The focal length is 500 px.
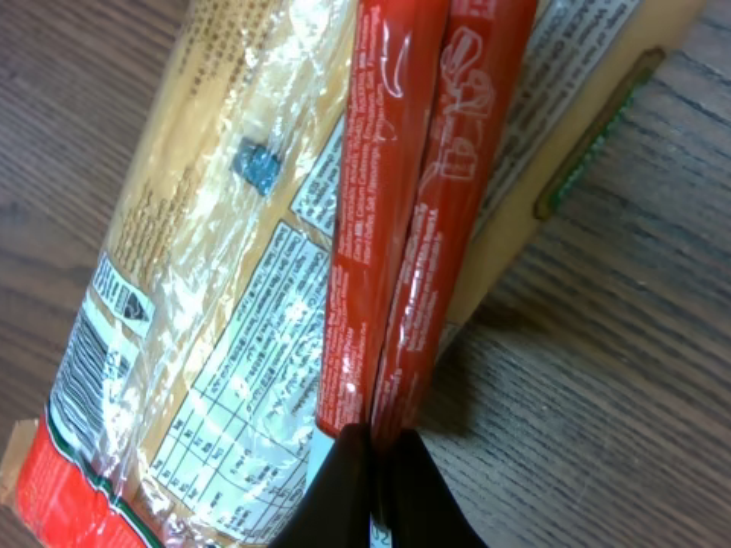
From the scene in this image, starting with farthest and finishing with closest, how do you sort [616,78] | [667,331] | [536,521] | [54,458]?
[54,458], [536,521], [667,331], [616,78]

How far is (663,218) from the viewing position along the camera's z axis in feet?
0.33

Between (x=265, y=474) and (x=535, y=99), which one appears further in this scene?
(x=265, y=474)

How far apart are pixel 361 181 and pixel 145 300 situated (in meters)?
0.07

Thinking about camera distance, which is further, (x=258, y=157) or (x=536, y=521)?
(x=536, y=521)

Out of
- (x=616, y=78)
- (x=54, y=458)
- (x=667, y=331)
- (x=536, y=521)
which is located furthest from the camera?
(x=54, y=458)

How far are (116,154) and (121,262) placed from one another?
4.9 cm

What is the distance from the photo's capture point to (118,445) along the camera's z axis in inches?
5.18

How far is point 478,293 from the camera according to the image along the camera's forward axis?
0.10 metres

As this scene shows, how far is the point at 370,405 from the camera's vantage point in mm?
89

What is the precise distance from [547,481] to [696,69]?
98 mm

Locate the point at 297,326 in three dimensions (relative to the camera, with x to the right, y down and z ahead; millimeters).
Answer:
(-13, 11, 100)

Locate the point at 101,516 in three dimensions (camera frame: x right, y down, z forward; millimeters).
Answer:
(-74, 69, 141)

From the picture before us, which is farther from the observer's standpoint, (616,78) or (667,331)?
(667,331)

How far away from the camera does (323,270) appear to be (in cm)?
9.4

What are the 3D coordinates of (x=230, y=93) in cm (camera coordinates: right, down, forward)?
(-2.6, -3.5, 9.7)

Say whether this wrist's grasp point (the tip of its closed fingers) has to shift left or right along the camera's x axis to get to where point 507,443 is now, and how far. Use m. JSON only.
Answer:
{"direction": "right", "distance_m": 0.032}

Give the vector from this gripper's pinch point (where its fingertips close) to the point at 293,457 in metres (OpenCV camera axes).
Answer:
(-0.020, 0.007, 0.018)

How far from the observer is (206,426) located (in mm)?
117

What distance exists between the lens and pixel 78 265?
0.17 m

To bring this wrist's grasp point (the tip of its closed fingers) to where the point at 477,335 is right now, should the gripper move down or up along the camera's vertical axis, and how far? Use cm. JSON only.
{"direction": "up", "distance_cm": 1.9}

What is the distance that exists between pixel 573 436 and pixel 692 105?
77 mm

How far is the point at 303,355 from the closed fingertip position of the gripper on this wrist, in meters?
0.03

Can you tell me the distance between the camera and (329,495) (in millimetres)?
66

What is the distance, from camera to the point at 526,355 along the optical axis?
4.58 inches

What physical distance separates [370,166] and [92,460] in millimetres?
119

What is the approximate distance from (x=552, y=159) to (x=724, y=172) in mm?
40
